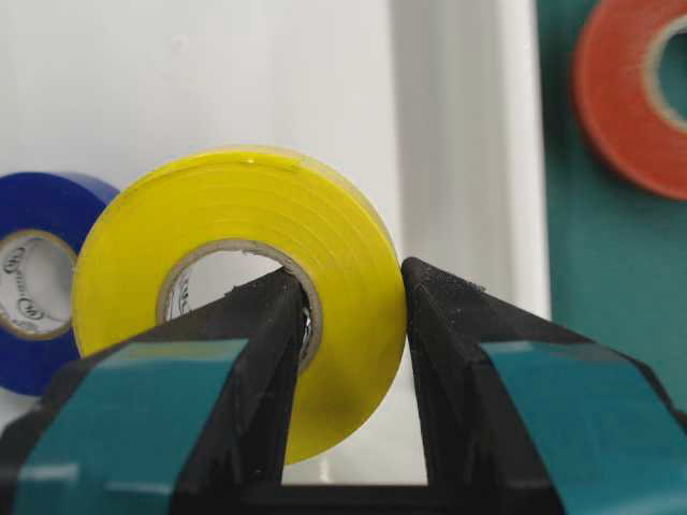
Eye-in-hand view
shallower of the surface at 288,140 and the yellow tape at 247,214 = yellow tape at 247,214
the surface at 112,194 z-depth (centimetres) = 23.5
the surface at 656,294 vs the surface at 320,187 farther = surface at 656,294
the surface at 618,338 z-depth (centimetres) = 22.1
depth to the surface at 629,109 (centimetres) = 20.0
